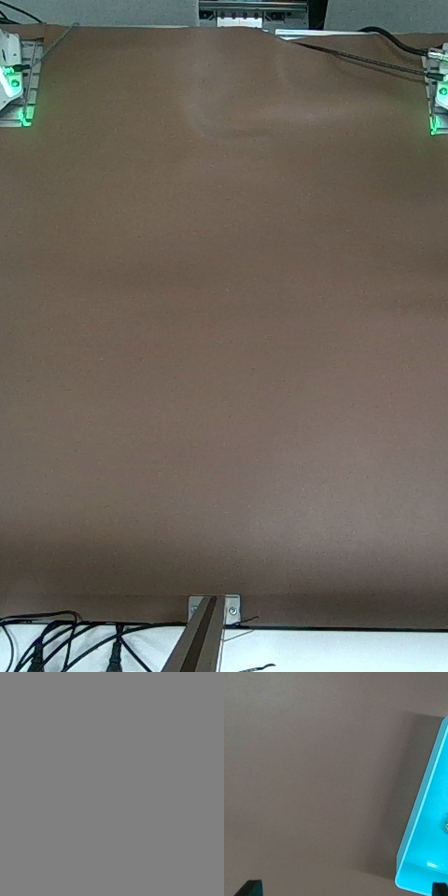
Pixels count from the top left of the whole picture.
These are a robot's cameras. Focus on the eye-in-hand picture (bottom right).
Between pixel (287, 816) and the bin at (421, 799), which is at greater depth? Answer in a sentence.
It would be pixel (287, 816).
Find the real distance, not the image one, between pixel (338, 846) and the bin at (421, 799). [cm] Tell me briefly.
21.3 centimetres
distance from pixel (408, 673) to pixel (326, 802)? [cm] Tell me briefly.
Roughly 29.5 centimetres in a straight line.
